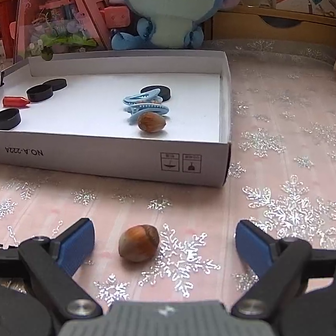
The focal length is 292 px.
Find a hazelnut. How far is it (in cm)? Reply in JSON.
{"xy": [139, 243], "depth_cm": 14.6}
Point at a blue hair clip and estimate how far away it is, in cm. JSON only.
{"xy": [143, 98], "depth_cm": 29.1}
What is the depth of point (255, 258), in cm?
11.1
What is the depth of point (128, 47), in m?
0.381
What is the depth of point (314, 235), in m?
0.158
